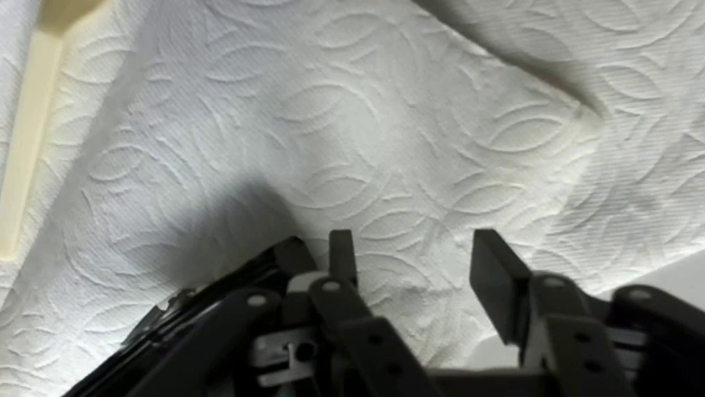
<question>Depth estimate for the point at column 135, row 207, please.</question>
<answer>Approximately 201 millimetres.</answer>
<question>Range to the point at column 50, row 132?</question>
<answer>It's roughly 193 millimetres from the lens.</answer>
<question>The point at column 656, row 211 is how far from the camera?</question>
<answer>It's about 212 millimetres away.</answer>
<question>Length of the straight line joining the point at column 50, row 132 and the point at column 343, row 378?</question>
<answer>167 millimetres</answer>
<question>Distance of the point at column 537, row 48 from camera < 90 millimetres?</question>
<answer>Nope.</answer>
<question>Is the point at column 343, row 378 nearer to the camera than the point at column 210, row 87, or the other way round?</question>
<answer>Looks like the point at column 343, row 378.</answer>
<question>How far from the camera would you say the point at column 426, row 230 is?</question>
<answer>Estimated at 209 millimetres.</answer>
